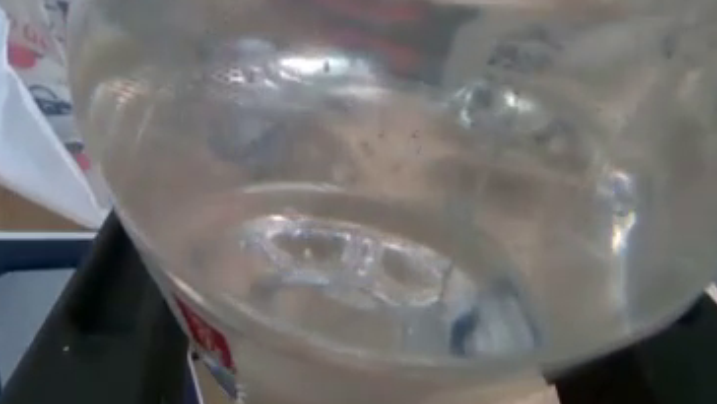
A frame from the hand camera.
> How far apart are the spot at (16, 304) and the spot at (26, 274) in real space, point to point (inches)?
0.4 in
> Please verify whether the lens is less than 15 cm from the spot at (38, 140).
no
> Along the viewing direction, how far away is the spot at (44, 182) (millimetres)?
232 mm
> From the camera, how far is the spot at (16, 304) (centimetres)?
20.1 cm
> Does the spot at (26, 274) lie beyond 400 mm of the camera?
no
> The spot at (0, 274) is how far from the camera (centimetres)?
20.0 cm
